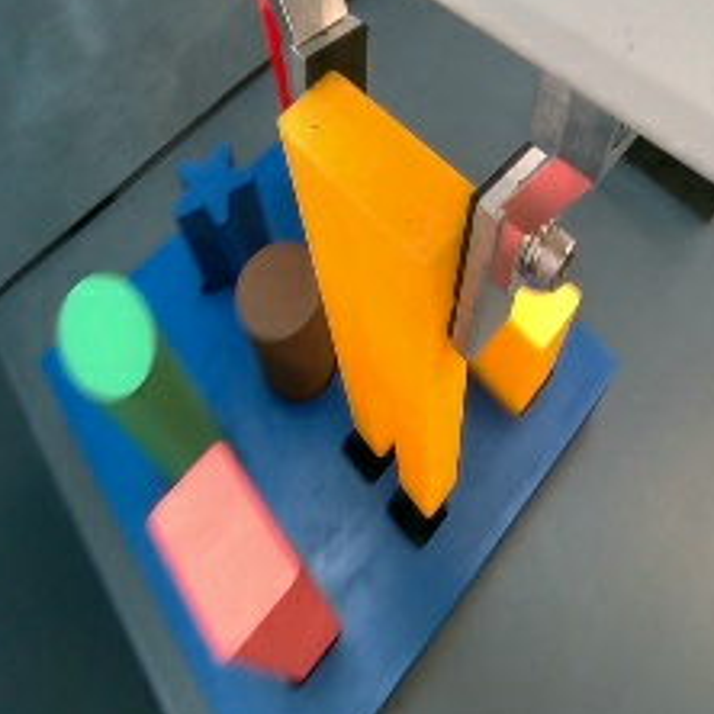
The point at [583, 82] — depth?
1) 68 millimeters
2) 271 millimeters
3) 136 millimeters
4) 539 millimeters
1
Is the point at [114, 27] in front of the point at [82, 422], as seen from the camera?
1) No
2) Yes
1
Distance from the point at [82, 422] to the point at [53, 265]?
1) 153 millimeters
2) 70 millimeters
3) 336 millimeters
1
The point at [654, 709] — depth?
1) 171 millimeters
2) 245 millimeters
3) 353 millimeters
2
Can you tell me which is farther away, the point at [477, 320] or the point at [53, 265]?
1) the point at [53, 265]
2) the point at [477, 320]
1
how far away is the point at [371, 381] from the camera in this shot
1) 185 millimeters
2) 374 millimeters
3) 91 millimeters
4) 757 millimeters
1
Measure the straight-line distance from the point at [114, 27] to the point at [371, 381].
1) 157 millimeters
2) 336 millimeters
2
